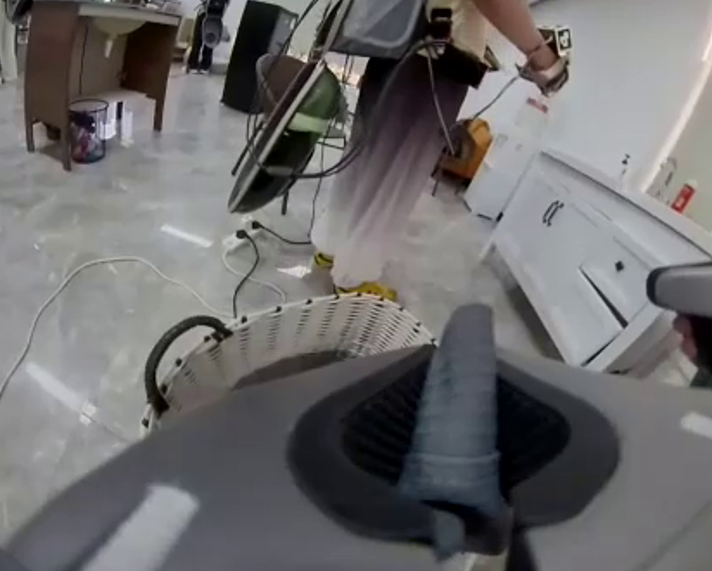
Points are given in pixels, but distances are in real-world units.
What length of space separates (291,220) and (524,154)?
1.809 metres

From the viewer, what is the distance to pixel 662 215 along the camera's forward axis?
380 mm

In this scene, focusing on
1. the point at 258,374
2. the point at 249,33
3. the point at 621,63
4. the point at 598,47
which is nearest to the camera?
the point at 258,374

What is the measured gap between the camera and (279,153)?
511mm

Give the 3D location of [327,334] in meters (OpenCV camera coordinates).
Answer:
(-0.050, 0.085, 0.472)

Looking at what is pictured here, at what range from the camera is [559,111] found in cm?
132.7

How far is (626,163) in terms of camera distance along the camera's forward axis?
0.727 m

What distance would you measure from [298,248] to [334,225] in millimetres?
320

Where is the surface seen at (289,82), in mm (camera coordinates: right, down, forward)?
(-410, -992, 1109)

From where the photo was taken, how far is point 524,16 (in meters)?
0.251

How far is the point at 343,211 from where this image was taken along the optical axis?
0.752 meters

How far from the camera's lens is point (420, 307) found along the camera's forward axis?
3.393 ft

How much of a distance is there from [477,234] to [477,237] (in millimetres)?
59

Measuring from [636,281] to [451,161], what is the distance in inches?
82.08

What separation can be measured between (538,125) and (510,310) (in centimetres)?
154.8

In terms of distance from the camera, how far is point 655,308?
0.415 meters

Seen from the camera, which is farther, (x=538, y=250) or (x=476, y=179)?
(x=476, y=179)

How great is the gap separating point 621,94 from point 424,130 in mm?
1673

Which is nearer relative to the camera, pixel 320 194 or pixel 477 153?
pixel 320 194

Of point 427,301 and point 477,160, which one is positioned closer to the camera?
point 427,301

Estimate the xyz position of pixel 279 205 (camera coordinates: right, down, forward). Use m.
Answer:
(-0.390, -0.376, 1.270)

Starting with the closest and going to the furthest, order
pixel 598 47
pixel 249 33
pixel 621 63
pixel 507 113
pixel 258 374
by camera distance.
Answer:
1. pixel 258 374
2. pixel 621 63
3. pixel 598 47
4. pixel 249 33
5. pixel 507 113

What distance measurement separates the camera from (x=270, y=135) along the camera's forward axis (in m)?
0.487
